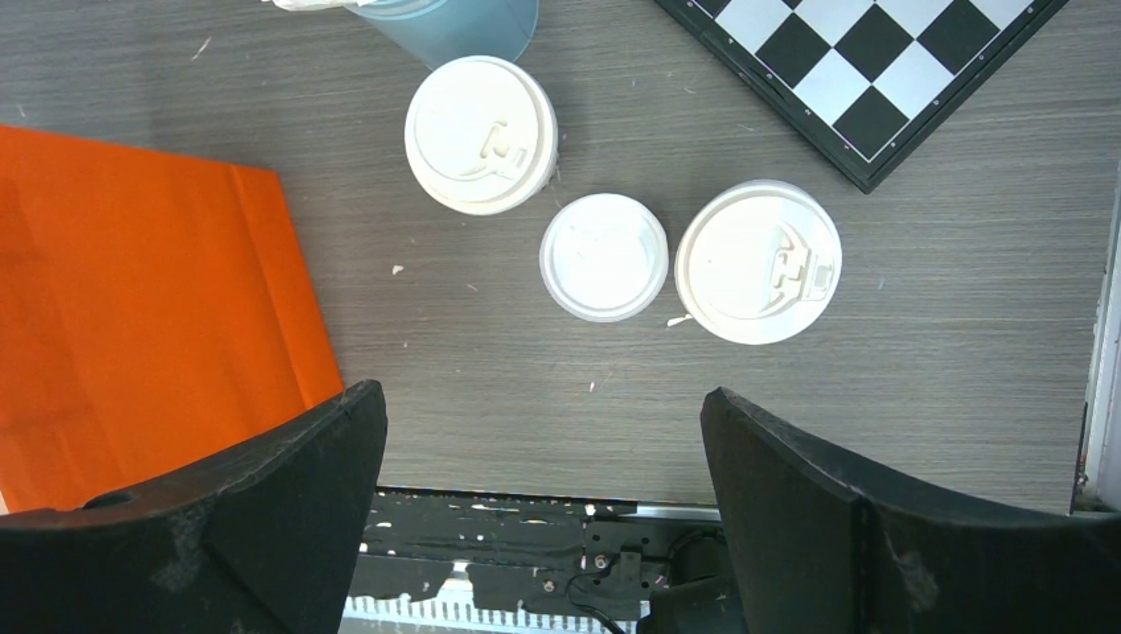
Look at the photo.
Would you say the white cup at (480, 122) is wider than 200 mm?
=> No.
